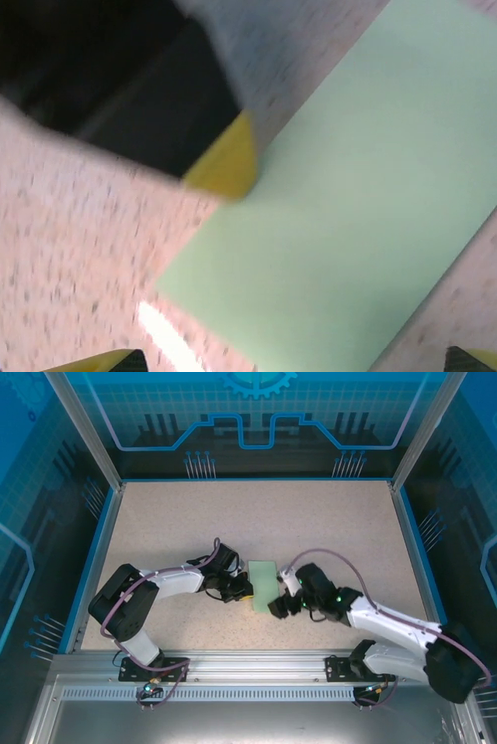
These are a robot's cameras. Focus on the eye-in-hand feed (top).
How much more must the gripper move forward for its fingers to be level with the paper at (369, 199)? A rough figure will do.
Approximately 11 cm.
Is the paper at (369, 199) to the gripper's left or to its right?
Pretty sure it's right.
